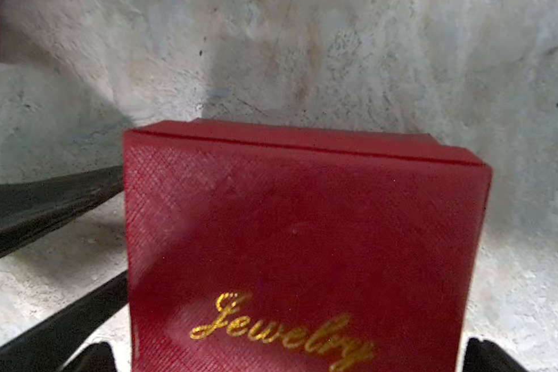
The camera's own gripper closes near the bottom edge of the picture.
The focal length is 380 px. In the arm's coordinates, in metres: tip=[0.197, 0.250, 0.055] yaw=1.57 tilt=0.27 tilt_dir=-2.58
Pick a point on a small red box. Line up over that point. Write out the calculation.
Small red box: at (299, 281)
Where the gripper would land: (284, 365)
Error right in the image ≈ 0.003 m
Error up in the image ≈ 0.023 m
Image right, in the arm's axes = (cos(yaw), sin(yaw)) = (cos(1.57), sin(1.57)) = (0.001, 1.000)
Image up, in the arm's axes = (-sin(yaw), cos(yaw)) = (-1.000, 0.001)
Move = error right × image right + error up × image up = 0.003 × (0.001, 1.000) + 0.023 × (-1.000, 0.001) = (-0.023, 0.003) m
Goal = tip + move = (0.197, 0.250) + (-0.023, 0.003) = (0.174, 0.253) m
Distance to move = √((-0.023)² + 0.003²) = 0.023 m
Lined up before moving (within 0.02 m)? 0.023 ≥ 0.02, so no
